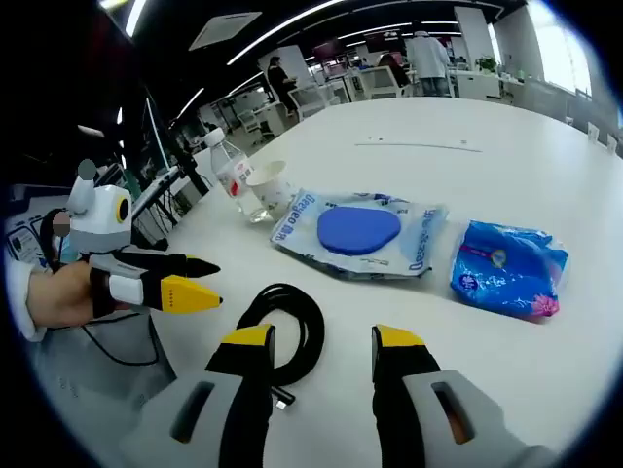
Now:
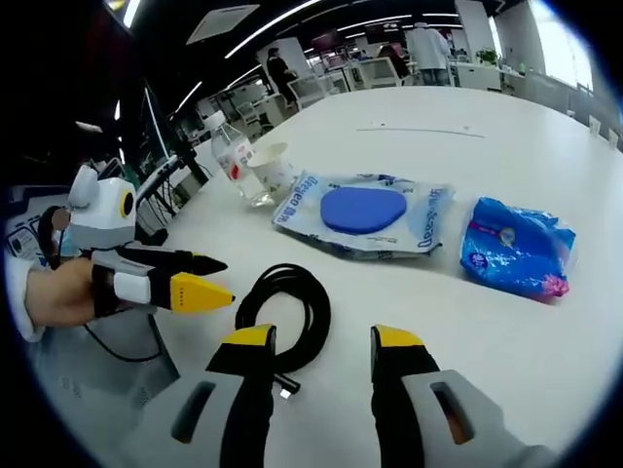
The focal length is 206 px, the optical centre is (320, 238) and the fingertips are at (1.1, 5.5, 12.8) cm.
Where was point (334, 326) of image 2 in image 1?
[328, 342]
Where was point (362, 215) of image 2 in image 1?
[357, 236]
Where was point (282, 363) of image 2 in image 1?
[278, 377]
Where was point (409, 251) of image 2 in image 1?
[400, 273]
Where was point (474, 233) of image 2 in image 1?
[465, 255]
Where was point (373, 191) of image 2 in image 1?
[368, 211]
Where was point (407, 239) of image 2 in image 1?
[398, 261]
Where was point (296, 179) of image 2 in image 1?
[293, 198]
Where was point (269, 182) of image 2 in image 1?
[267, 201]
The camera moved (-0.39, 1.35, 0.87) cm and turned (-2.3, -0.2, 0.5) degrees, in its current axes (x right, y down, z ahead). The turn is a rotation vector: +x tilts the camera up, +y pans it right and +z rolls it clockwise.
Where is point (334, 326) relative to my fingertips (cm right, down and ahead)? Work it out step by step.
In image 1: (328, 342)
Lens distortion: small
Without the rotation = (328, 342) rotated by (2.3, 0.2, -0.5) degrees = (329, 332)
Disparity in y = 332 - 326 = 6 px, too small to triangulate
Depth ≈ 16.5 cm
Right of the camera ≈ 1.2 cm
Down from the camera ≈ 7.6 cm
Offset = (right, down, depth) - fingertips = (1.2, 7.6, 16.5) - (1.1, 5.5, 12.8) = (0.1, 2.1, 3.7) cm
Between the fingers? no
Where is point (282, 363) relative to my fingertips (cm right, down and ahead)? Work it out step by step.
In image 1: (278, 377)
Lens distortion: too large to triangulate
Depth ≈ 14.5 cm
Right of the camera ≈ -3.1 cm
Down from the camera ≈ 10.3 cm
Offset = (right, down, depth) - fingertips = (-3.1, 10.3, 14.5) - (1.1, 5.5, 12.8) = (-4.2, 4.8, 1.7) cm
Between the fingers? no
